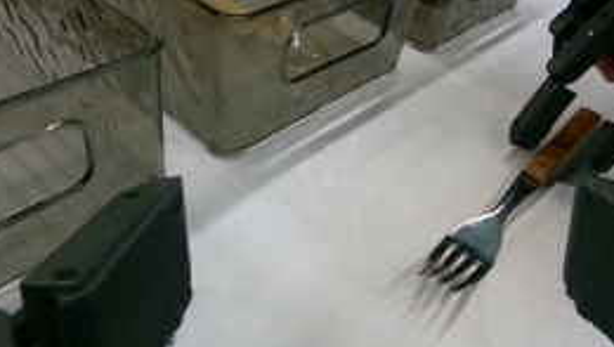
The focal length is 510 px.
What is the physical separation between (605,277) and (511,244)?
0.161 metres

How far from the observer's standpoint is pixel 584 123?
30.3 centimetres

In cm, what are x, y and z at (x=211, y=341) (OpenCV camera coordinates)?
(-3.4, 6.0, 18.6)

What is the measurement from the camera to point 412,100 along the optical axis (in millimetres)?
315

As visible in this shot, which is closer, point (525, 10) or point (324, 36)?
point (324, 36)

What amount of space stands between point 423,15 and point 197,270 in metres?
0.238

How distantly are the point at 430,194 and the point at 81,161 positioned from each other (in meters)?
0.159

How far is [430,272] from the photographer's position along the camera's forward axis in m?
0.220

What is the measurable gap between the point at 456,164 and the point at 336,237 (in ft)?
0.298

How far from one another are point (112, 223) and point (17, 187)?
0.166m

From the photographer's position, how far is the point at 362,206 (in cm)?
24.4

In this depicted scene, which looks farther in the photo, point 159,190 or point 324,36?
point 324,36

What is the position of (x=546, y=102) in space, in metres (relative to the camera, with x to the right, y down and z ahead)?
(0.131, -0.039, 0.271)

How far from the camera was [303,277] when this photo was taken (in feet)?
0.693

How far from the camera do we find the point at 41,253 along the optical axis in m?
0.193

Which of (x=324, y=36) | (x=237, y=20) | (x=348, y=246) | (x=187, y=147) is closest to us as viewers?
(x=237, y=20)

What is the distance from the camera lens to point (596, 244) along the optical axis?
0.087 meters

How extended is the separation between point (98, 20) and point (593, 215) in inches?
7.58

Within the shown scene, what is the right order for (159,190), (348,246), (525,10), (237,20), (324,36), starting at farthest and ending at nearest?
(525,10) > (324,36) > (348,246) > (237,20) > (159,190)

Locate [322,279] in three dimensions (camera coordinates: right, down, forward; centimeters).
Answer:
(0.7, 4.4, 21.2)

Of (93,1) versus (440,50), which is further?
(440,50)

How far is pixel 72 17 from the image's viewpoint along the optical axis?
0.222 meters

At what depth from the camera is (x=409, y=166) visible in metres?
0.270
